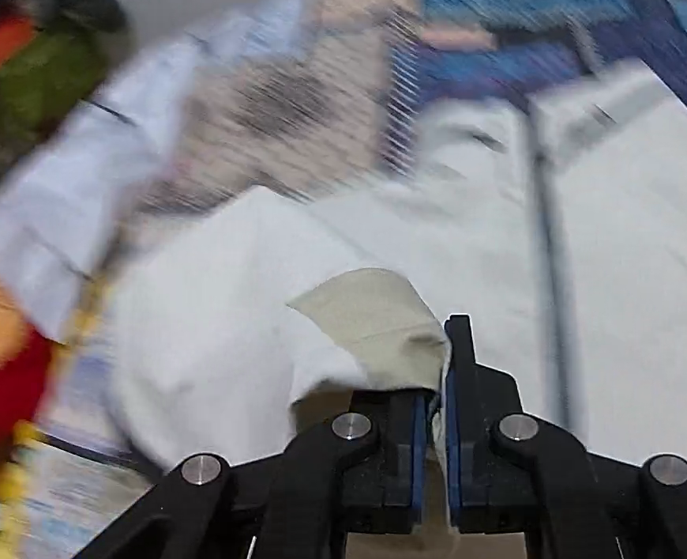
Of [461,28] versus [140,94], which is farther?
[140,94]

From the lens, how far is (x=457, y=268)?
0.284 meters

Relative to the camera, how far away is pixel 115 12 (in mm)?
1257

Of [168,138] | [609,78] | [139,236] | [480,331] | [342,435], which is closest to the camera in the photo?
[342,435]

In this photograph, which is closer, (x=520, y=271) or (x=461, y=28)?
(x=520, y=271)

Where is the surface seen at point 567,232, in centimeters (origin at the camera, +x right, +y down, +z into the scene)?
(13.0, -2.6, 26.1)

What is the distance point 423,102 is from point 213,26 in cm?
37.2

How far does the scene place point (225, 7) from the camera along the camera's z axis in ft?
4.203

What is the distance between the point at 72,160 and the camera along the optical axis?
50.9 cm

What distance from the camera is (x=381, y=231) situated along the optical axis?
0.318 m

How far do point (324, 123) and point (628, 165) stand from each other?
0.283 metres

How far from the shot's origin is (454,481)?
0.077 m

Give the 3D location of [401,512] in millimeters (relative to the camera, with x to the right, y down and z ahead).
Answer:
(8, 38, 72)

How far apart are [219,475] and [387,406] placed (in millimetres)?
37

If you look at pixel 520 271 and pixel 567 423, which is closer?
pixel 567 423

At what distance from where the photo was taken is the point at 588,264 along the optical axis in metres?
0.250

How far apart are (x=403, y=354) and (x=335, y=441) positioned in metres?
0.029

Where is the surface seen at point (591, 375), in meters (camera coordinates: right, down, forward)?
(0.128, 0.054, 0.230)

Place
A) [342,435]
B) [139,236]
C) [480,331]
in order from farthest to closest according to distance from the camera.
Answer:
[139,236], [480,331], [342,435]

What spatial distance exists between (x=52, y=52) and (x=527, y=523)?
160.4 centimetres

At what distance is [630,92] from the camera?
0.290 metres

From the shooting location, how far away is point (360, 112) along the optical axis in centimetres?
44.5

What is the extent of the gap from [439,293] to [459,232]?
0.136ft
